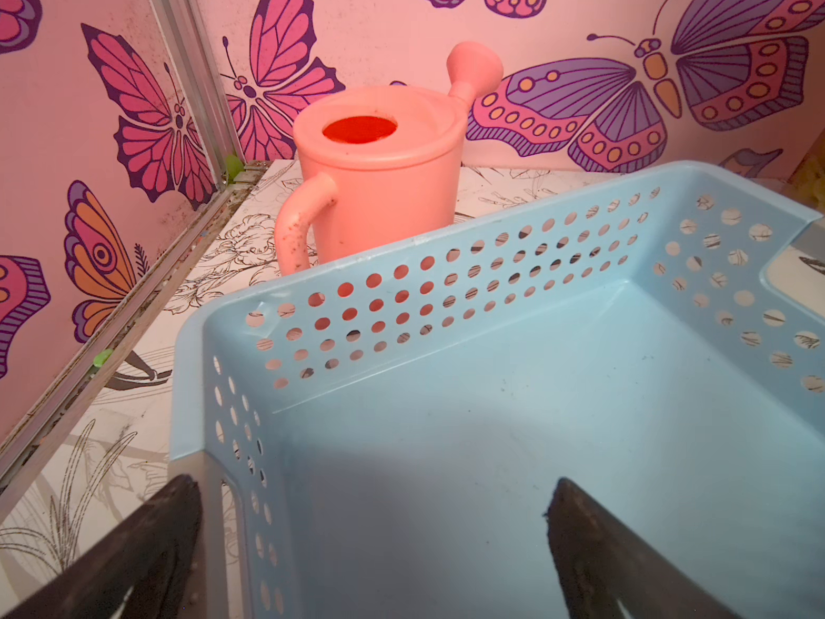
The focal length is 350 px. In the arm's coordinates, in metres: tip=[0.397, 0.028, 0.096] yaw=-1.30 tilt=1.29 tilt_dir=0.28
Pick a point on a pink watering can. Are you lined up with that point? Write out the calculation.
Pink watering can: pixel (383, 159)
Spot straight below the gripper: (383, 575)
Offset right in the picture ≈ 0.007 m
Offset up in the picture ≈ 0.126 m
Picture right, in the arm's axes = (cos(yaw), sin(yaw)) = (cos(-1.30), sin(-1.30)) = (0.267, -0.964)
Picture up, in the arm's axes = (-sin(yaw), cos(yaw)) = (0.964, 0.267)
Move = offset right × picture right + offset up × picture up = 0.007 × (0.267, -0.964) + 0.126 × (0.964, 0.267) = (0.123, 0.027) m
New position = tip + move = (0.397, 0.028) + (0.123, 0.027) = (0.520, 0.055) m
Distance to move = √(0.123² + 0.027²) = 0.126 m
Lined up (within 0.02 m)? 0.126 ≥ 0.02, so no
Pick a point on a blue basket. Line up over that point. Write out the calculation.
Blue basket: pixel (576, 337)
Spot straight below the gripper: (383, 575)
Offset right in the picture ≈ 0.130 m
Offset up in the picture ≈ 0.116 m
Picture right, in the arm's axes = (cos(yaw), sin(yaw)) = (cos(-1.30), sin(-1.30)) = (0.267, -0.964)
Picture up, in the arm's axes = (-sin(yaw), cos(yaw)) = (0.964, 0.267)
Move = offset right × picture right + offset up × picture up = 0.130 × (0.267, -0.964) + 0.116 × (0.964, 0.267) = (0.147, -0.094) m
New position = tip + move = (0.397, 0.028) + (0.147, -0.094) = (0.544, -0.066) m
Distance to move = √(0.147² + (-0.094)²) = 0.174 m
Lined up before moving (within 0.02 m)? 0.174 ≥ 0.02, so no
